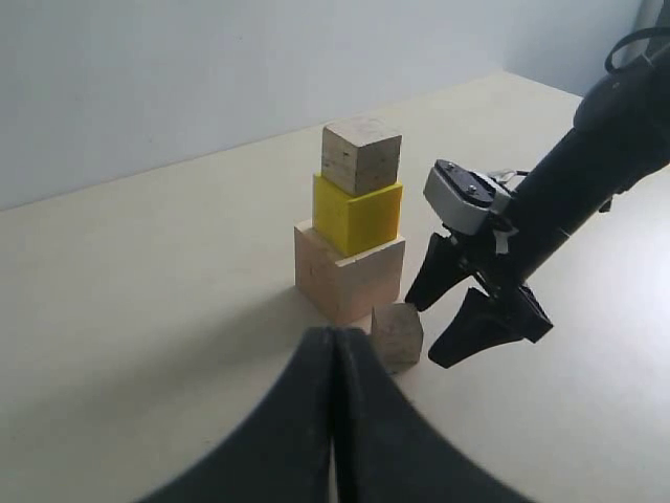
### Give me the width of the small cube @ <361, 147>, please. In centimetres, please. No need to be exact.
I'd put it at 7 centimetres.

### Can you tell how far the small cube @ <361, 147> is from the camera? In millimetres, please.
Looks like 420 millimetres.

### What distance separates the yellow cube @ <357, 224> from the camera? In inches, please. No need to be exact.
18 inches or so.

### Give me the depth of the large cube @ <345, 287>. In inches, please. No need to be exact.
The camera is 19 inches from the large cube @ <345, 287>.

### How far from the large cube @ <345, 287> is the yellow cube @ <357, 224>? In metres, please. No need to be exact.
Around 0.06 metres.

